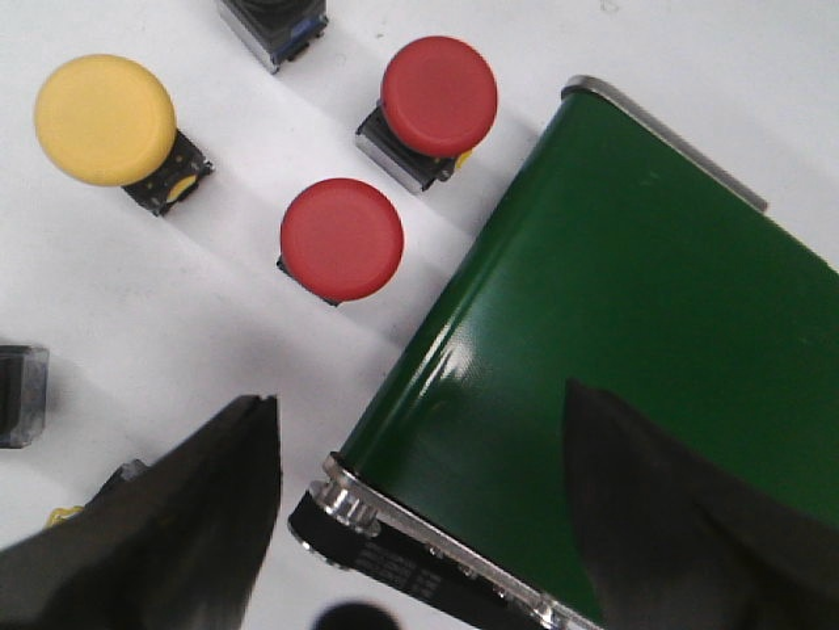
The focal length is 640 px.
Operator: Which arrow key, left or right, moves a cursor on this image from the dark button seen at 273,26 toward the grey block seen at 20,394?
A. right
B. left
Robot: B. left
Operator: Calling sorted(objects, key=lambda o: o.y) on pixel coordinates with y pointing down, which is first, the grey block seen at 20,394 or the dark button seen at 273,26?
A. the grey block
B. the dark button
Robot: B. the dark button
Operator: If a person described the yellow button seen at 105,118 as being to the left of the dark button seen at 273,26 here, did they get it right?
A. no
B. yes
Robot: B. yes
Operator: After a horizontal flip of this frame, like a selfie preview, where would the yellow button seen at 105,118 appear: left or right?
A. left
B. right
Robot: B. right
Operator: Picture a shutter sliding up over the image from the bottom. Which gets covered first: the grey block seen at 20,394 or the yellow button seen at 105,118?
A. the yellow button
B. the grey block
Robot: B. the grey block
